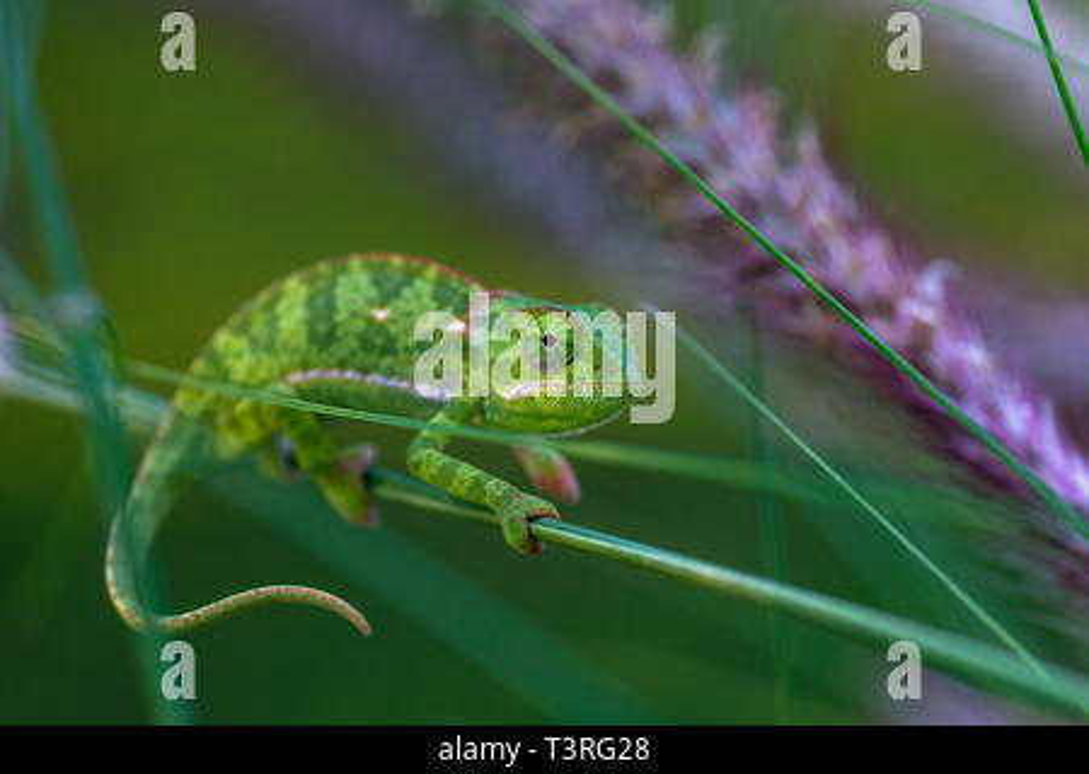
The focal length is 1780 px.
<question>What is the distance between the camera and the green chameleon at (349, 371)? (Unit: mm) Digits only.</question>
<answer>308</answer>
